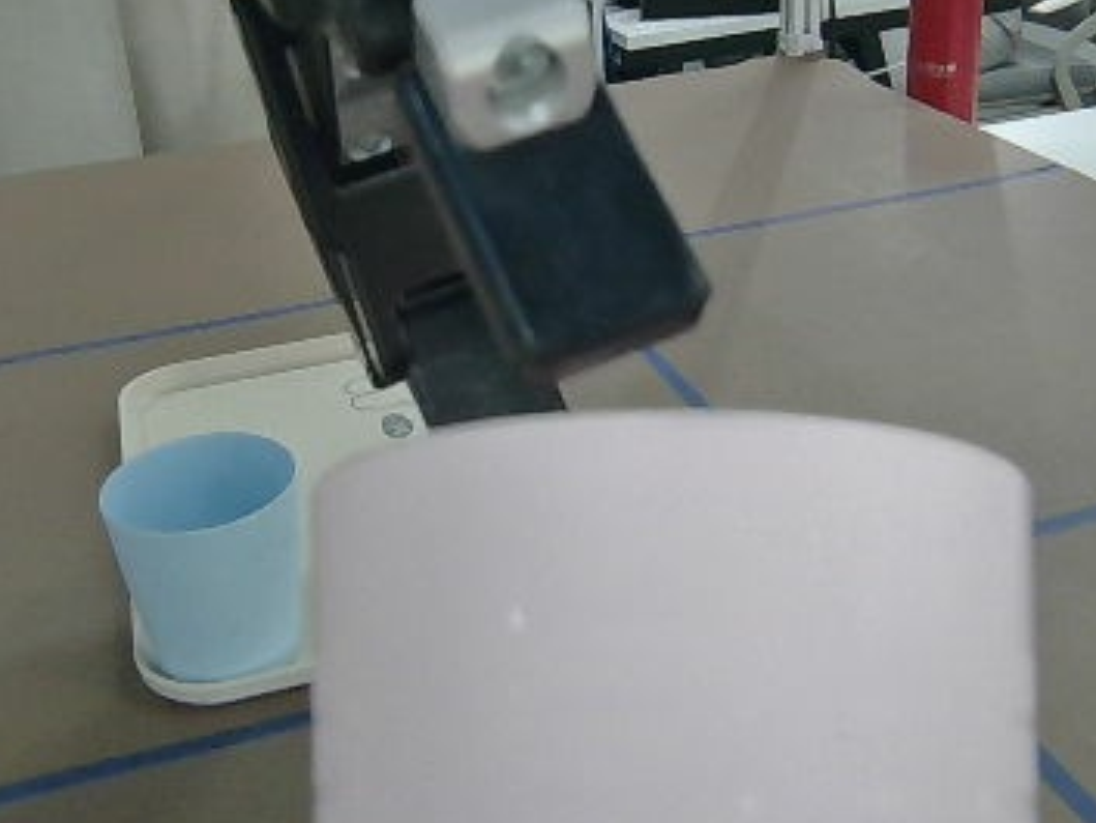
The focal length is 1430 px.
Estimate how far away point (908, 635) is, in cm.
11.0
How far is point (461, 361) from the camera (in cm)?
28.2
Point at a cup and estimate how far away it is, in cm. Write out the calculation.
Location: (240, 582)
Opposite edges: (182, 438), (257, 668)
Size in pixels = √((257 - 182)² + (668 - 438)²) = 242 px
Physical size ≈ 9.7 cm
Depth = focal length × physical size / size in pixels = 1430 × 9.7 / 242 = 57.3 cm
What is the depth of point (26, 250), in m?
1.062
